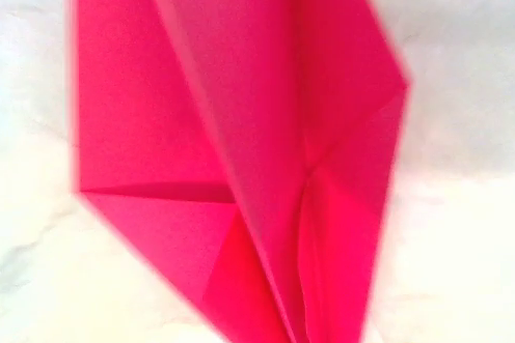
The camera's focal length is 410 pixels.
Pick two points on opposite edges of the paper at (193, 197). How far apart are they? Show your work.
Real span ≈ 11.1 cm
Edges: (85, 197), (384, 197)
Apparent span = 384 − 85 = 299 px
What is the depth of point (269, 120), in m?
0.115
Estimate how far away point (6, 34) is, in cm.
15.0
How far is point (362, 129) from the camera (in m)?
0.125
